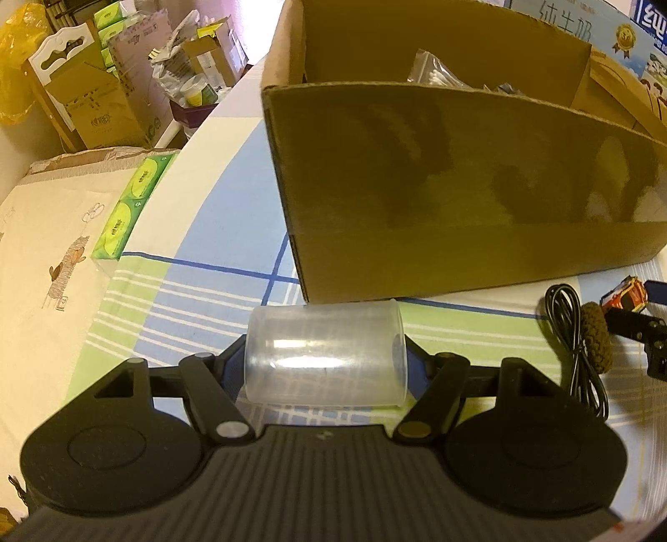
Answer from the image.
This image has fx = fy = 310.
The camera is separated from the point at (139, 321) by 17.2 cm.
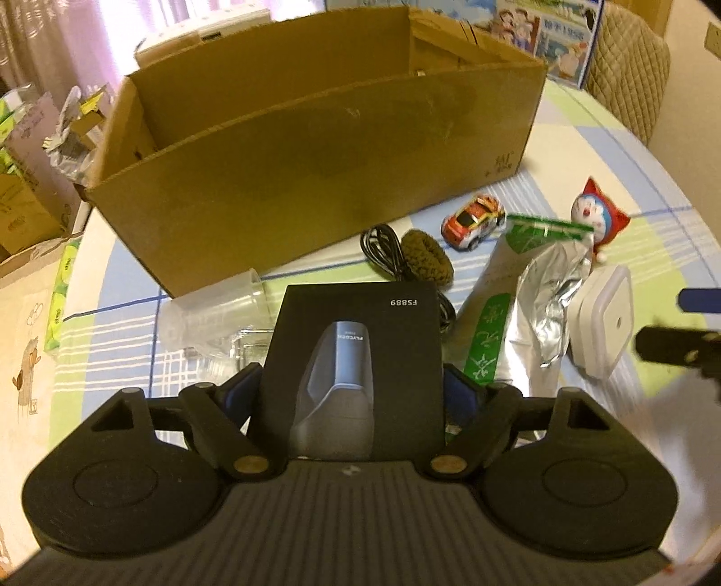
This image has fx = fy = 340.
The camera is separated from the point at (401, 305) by 15.1 cm.
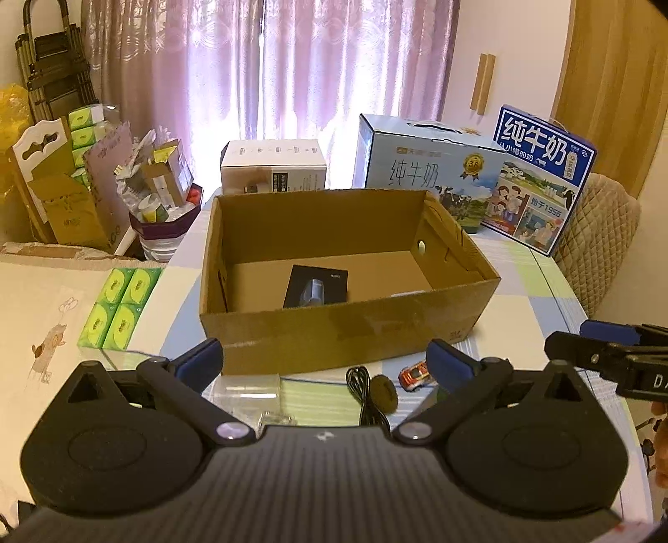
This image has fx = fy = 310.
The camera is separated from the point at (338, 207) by 46.1 cm.
